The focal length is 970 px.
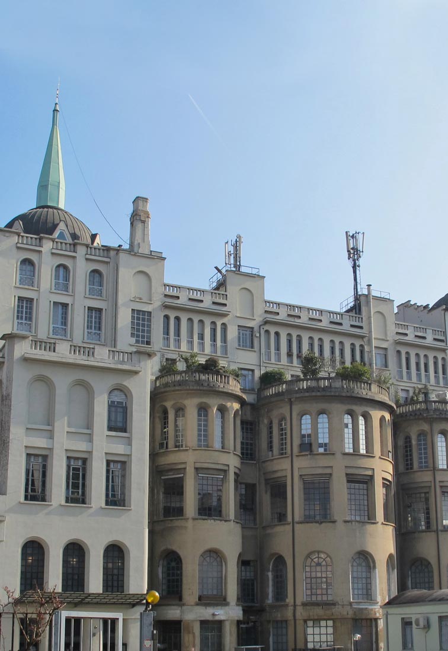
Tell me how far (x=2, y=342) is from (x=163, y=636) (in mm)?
20401

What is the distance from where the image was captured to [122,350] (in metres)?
57.5

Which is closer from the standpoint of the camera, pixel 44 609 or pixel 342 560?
pixel 44 609

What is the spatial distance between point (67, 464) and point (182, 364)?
48.9ft

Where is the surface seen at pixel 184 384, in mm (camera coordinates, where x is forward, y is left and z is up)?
(62281, 2558, -3809)

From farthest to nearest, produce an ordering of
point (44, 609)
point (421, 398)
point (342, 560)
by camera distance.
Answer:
point (421, 398), point (342, 560), point (44, 609)

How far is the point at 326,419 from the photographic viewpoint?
208ft

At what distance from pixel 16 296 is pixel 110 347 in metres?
7.00

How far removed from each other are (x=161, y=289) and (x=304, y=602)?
23366 mm

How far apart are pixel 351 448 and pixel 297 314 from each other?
1446 centimetres

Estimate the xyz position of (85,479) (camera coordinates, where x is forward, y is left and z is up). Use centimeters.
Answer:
(5456, 775, -865)

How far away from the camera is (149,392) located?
57750mm

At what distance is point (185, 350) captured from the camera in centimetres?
6856

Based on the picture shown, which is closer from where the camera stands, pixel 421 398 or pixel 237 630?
pixel 237 630

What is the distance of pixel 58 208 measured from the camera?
260ft

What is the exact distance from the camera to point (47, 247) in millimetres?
65812

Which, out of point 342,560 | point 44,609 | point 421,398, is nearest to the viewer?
point 44,609

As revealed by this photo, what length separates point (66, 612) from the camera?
4931 cm

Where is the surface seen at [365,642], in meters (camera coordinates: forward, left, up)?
(59.00, -8.60, -19.22)

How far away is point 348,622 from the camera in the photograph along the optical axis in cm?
5881

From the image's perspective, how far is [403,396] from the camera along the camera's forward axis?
252 ft

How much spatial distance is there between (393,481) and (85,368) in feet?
77.0
